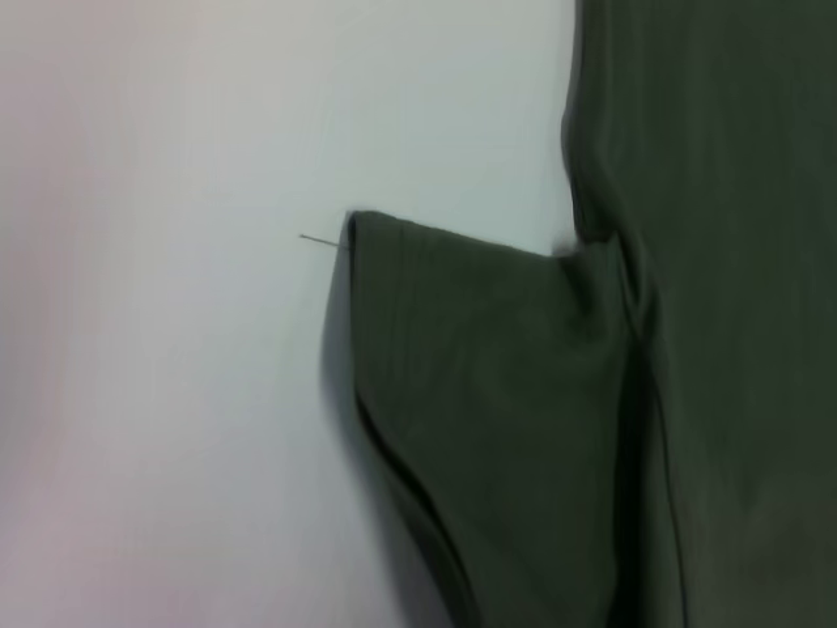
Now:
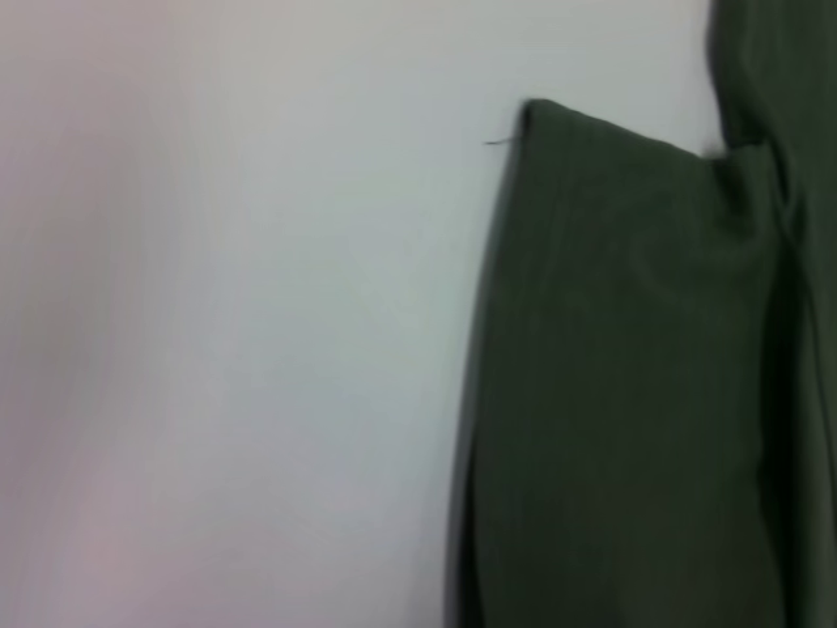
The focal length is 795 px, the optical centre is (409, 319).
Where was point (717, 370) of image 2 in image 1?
[563, 480]
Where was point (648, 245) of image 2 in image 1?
[491, 346]
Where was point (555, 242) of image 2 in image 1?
[387, 345]
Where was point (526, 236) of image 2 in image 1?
[355, 339]
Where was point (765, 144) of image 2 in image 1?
[613, 242]
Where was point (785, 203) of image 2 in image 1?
[636, 301]
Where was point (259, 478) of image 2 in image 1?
out of view
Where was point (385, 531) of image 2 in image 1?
out of view
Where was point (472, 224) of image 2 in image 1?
[294, 326]
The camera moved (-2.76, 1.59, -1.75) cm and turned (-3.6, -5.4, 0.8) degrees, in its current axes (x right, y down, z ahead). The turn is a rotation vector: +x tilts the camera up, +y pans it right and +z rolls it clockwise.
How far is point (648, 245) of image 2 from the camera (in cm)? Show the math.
In image 1: (491, 346)
Lens distortion: small
Corrected for the turn = (491, 346) rotated by (3.6, 5.4, -0.8) degrees = (568, 294)
Disparity in x = 568 - 648 = -80 px
Pixels from centre = 568 - 409 = 159 px
Depth = (focal length * move right - pixels from centre * move ahead) / disparity = (795 * (-2.76) - 159 * (-1.75)) / (-80) = (-2194.2 - (-278.25)) / (-80) = -1915.95 / (-80) = 23.9 cm
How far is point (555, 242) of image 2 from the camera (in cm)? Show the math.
In image 1: (387, 345)
Lens distortion: small
Corrected for the turn = (387, 345) rotated by (3.6, 5.4, -0.8) degrees = (462, 295)
Disparity in x = 462 - 555 = -93 px
Pixels from centre = 462 - 409 = 53 px
Depth = (focal length * move right - pixels from centre * move ahead) / disparity = (795 * (-2.76) - 53 * (-1.75)) / (-93) = (-2194.2 - (-92.75)) / (-93) = -2101.45 / (-93) = 22.6 cm
